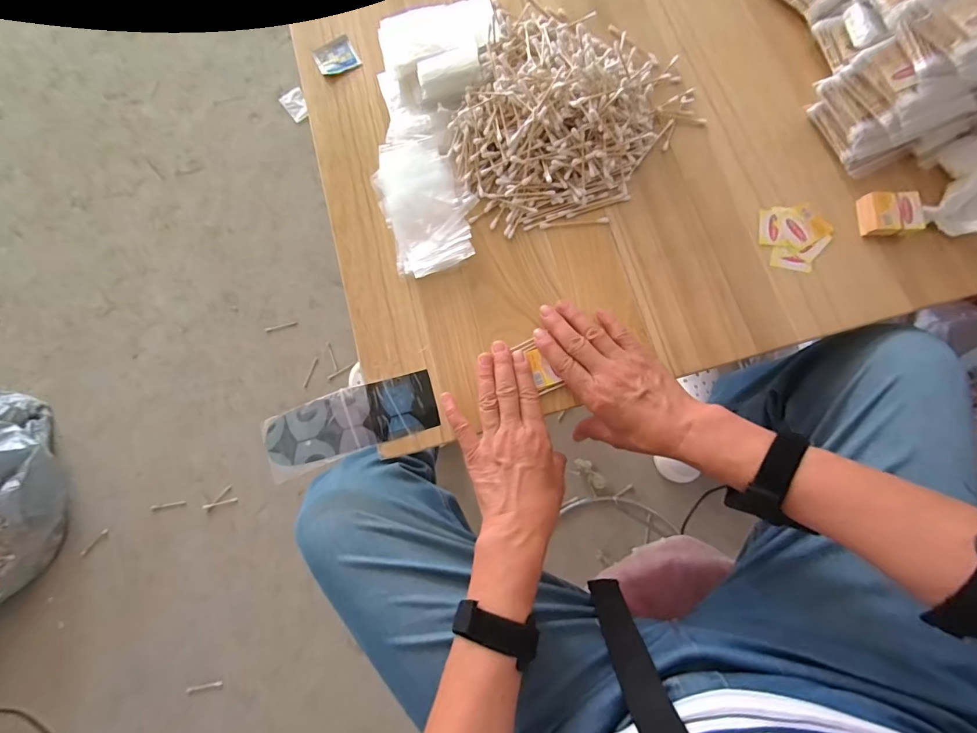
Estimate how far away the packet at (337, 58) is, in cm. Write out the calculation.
Opposite edges: (317, 68), (354, 49)
Actual size ≈ 5.3 cm
Size in the image = sqrt((354 - 317)^2 + (68 - 49)^2) = 42 px
Focal length ≈ 430 px
Distance from the camera = focal length * actual size / size in the image = 430 * 5.3 / 42 = 54.3 cm
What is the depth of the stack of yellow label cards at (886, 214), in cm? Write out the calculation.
Opposite edges: (855, 214), (925, 215)
Actual size ≈ 6.9 cm
Size in the image = sqrt((925 - 855)^2 + (215 - 214)^2) = 70 px
Distance from the camera = focal length * actual size / size in the image = 430 * 6.9 / 70 = 42.4 cm
